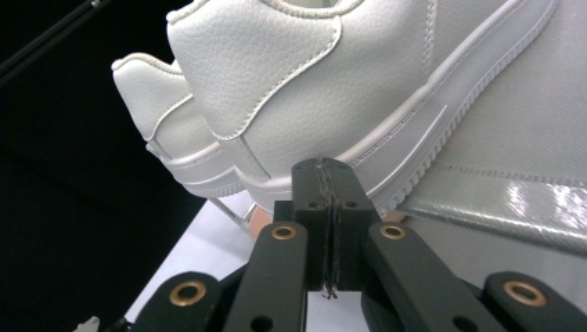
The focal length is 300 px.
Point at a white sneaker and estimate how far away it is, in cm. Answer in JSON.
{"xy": [151, 85], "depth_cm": 15.7}
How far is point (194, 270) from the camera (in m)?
0.470
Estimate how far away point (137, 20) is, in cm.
106.7
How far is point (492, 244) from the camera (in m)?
0.273
